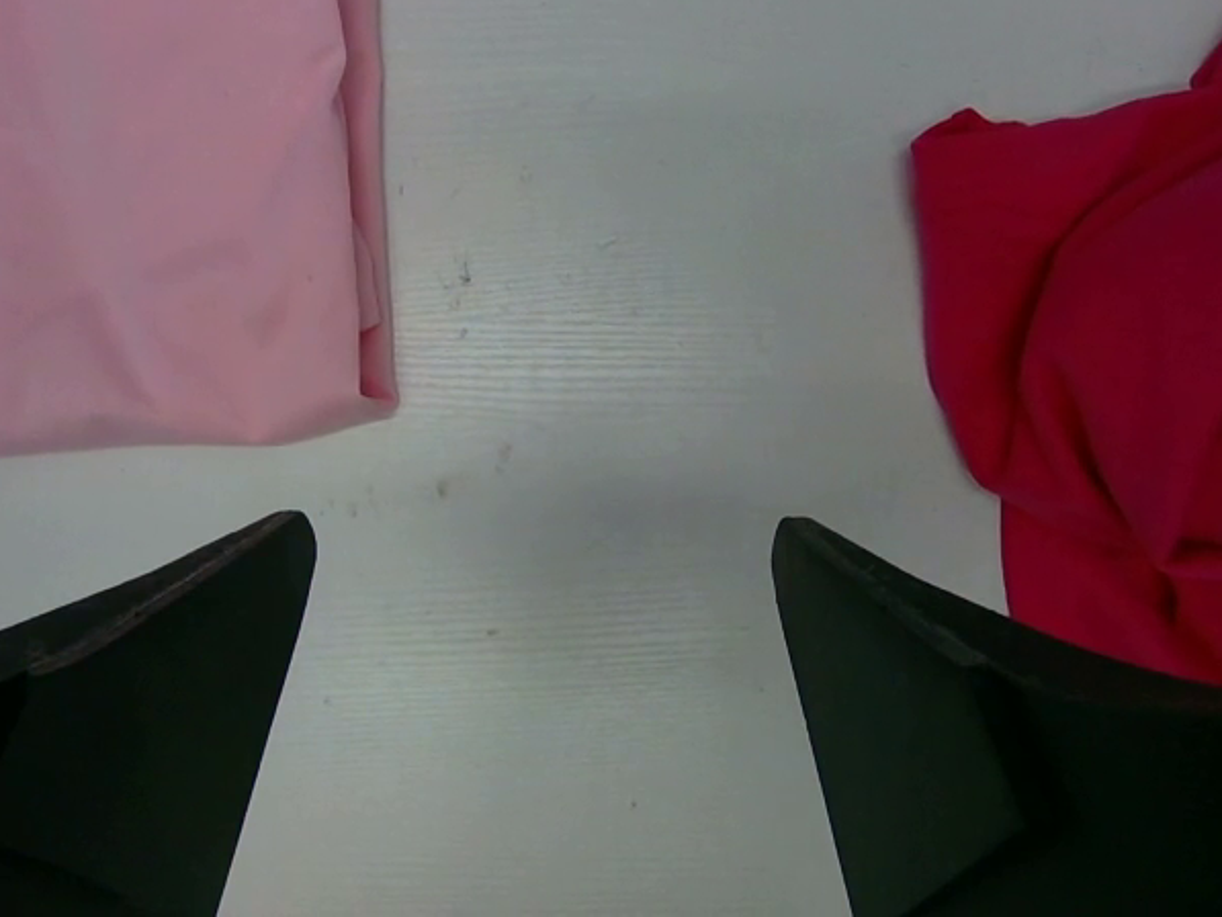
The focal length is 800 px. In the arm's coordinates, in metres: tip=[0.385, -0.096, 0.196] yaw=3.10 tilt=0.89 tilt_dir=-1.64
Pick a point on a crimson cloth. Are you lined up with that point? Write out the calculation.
Crimson cloth: at (1077, 236)
Where the gripper would land if lowered vertically: (548, 483)
Error right in the picture ≈ 0.186 m
Error up in the picture ≈ 0.090 m
Picture right, in the arm's axes = (cos(yaw), sin(yaw)) = (cos(3.10), sin(3.10)) = (-0.999, 0.042)
Picture up, in the arm's axes = (-sin(yaw), cos(yaw)) = (-0.042, -0.999)
Move = error right × picture right + error up × picture up = 0.186 × (-0.999, 0.042) + 0.090 × (-0.042, -0.999) = (-0.190, -0.082) m
Goal = tip + move = (0.385, -0.096) + (-0.190, -0.082) = (0.195, -0.178) m
Distance to move = √((-0.190)² + (-0.082)²) = 0.207 m
Lined up (within 0.02 m)? 0.207 ≥ 0.02, so no
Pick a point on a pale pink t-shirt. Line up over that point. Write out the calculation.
Pale pink t-shirt: at (158, 271)
Where the gripper would land if lowered vertically: (548, 483)
Error right in the picture ≈ -0.149 m
Error up in the picture ≈ 0.082 m
Picture right, in the arm's axes = (cos(yaw), sin(yaw)) = (cos(3.10), sin(3.10)) = (-0.999, 0.042)
Picture up, in the arm's axes = (-sin(yaw), cos(yaw)) = (-0.042, -0.999)
Move = error right × picture right + error up × picture up = -0.149 × (-0.999, 0.042) + 0.082 × (-0.042, -0.999) = (0.145, -0.088) m
Goal = tip + move = (0.385, -0.096) + (0.145, -0.088) = (0.530, -0.184) m
Distance to move = √(0.145² + (-0.088)²) = 0.170 m
Lined up before the move (within 0.02 m)? 0.170 ≥ 0.02, so no
